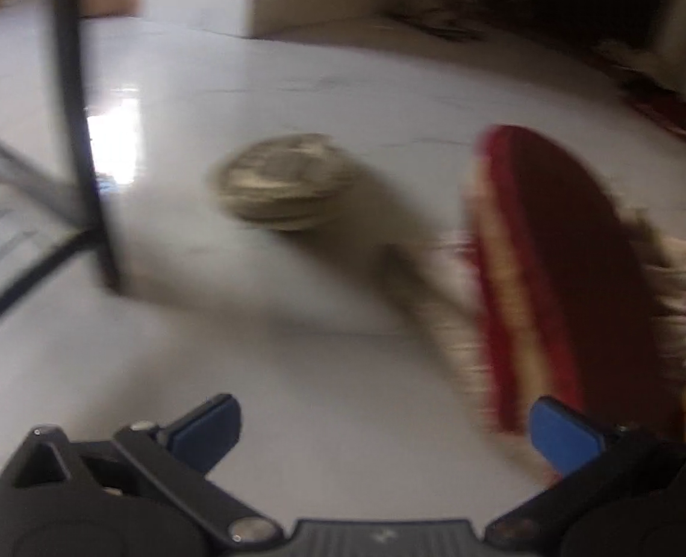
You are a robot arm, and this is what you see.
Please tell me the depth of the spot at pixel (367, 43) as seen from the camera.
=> Around 0.916 m.
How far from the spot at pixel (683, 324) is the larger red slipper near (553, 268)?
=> Around 0.122 m.
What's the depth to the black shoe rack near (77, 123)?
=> Around 0.226 m.
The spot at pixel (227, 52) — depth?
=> Around 0.752 m.
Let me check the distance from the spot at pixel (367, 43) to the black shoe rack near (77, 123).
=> Around 0.844 m.
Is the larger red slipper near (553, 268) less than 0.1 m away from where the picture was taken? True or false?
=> False.
